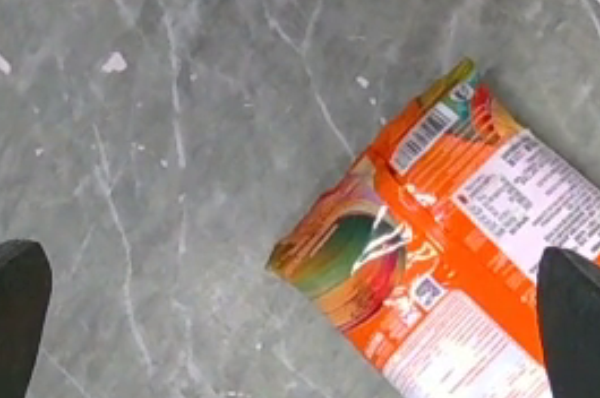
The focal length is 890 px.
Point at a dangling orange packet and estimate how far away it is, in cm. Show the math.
Position in the image: (420, 254)
Opposite edges: (390, 380), (596, 190)
Apparent size = √((596 − 390)² + (380 − 190)²) = 280 px
True size ≈ 11.9 cm
Depth = focal length × true size ÷ apparent size = 890 × 11.9 ÷ 280 = 37.8 cm
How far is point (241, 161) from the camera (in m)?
0.444
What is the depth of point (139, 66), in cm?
46.7
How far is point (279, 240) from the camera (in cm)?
43.4
